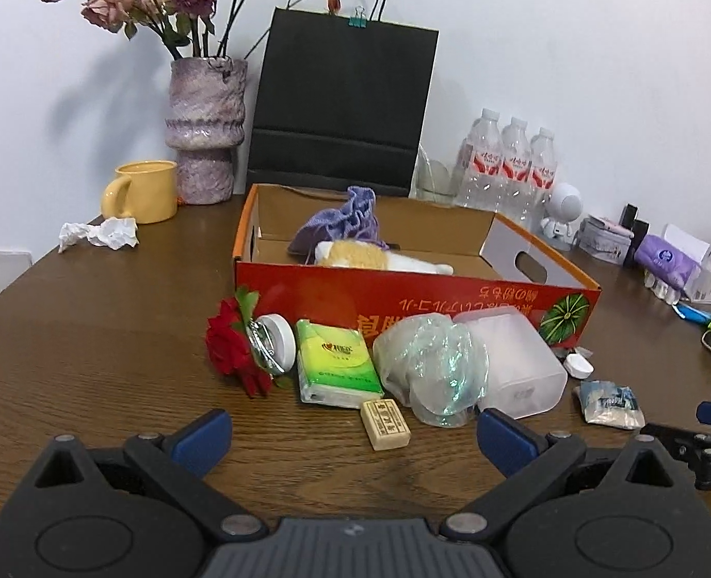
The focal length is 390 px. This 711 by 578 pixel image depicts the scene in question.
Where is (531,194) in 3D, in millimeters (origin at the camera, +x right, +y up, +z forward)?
(341, 188, 680)

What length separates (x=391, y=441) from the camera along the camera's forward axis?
0.689ft

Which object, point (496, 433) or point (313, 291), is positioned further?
point (313, 291)

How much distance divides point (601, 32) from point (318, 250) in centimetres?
80.6

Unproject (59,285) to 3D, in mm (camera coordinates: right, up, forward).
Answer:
(-306, 10, 313)

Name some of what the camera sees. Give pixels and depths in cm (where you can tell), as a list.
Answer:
- plush toy [357, 255]: 29.4 cm
- small glass jar [272, 346]
- purple pouch [352, 222]: 33.6 cm
- crumpled clear bag [432, 369]
- frosted plastic tub [517, 364]: 23.9 cm
- small beige tile [386, 424]: 21.5 cm

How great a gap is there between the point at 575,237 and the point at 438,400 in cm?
75.0

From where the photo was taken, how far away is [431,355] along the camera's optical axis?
0.220 m

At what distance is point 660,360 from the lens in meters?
0.365

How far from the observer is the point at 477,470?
0.673 ft

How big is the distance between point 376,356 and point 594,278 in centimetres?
53.9

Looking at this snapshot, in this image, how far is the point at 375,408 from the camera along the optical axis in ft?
0.744

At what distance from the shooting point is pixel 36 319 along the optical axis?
260 mm

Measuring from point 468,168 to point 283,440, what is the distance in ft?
1.938

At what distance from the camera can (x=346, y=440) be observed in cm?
21.6

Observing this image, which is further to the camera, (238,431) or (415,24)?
(415,24)

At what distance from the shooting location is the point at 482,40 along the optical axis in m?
0.583

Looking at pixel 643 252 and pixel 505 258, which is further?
pixel 643 252
